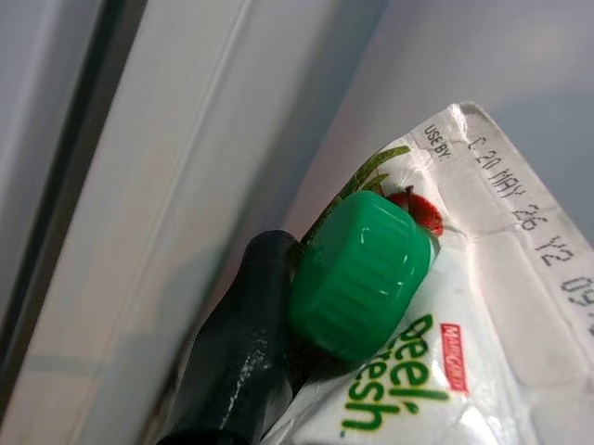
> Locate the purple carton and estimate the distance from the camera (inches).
I can't answer that: there isn't a purple carton in the photo.
